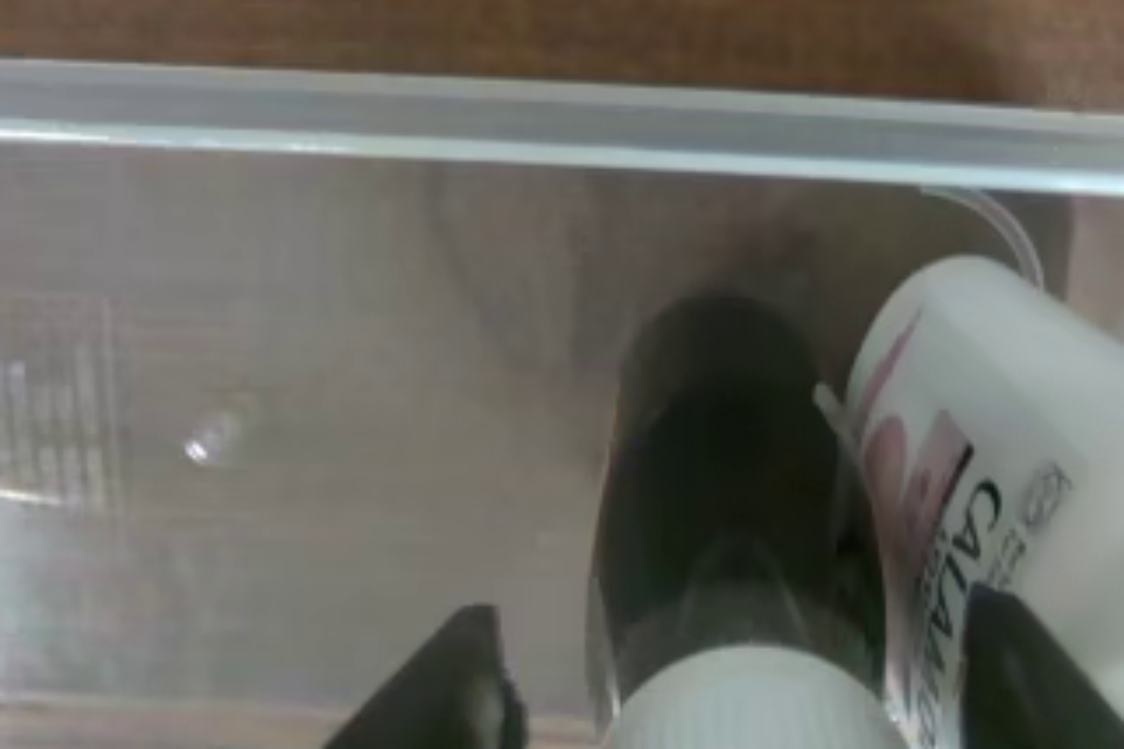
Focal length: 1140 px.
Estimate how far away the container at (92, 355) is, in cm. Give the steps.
Actual size ≈ 11.7 cm
Opposite edges: (553, 710), (618, 87)
Size in the image = sqrt((618 - 553)^2 + (710 - 87)^2) = 626 px
Depth = focal length * actual size / size in the image = 1140 * 11.7 / 626 = 21.3 cm
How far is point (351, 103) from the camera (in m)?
0.19
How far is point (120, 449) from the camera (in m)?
0.20
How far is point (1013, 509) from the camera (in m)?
0.11
